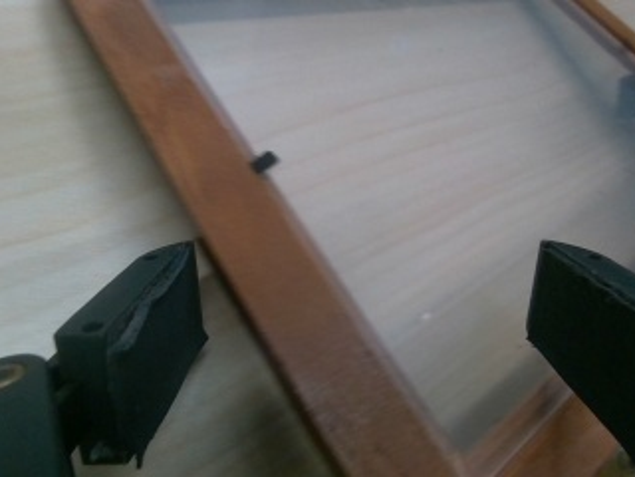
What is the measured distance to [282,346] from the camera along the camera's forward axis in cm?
7.8

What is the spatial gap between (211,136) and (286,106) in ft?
0.22

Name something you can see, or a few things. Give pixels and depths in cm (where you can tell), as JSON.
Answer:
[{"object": "wooden rail", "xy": [239, 217], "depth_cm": 8.5}, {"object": "glass pane", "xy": [437, 150]}]

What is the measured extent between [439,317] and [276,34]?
0.392 ft

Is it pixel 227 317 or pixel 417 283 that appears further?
pixel 417 283

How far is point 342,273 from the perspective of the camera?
134 millimetres

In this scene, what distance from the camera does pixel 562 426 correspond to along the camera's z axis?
0.09 meters

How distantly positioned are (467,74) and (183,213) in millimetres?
156

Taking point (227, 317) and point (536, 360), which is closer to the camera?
point (227, 317)

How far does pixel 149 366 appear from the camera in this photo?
0.07m

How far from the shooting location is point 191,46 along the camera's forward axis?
0.474 ft

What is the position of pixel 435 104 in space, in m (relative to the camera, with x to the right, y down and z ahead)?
(0.051, -0.058, 0.185)

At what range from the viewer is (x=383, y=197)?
153 mm

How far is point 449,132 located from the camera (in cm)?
18.2

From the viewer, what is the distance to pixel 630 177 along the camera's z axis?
229mm

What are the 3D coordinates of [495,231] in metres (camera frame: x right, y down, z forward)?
(0.071, -0.003, 0.171)

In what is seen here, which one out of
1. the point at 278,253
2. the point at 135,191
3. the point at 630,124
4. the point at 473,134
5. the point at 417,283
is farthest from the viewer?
the point at 630,124

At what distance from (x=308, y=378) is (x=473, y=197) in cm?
12.2
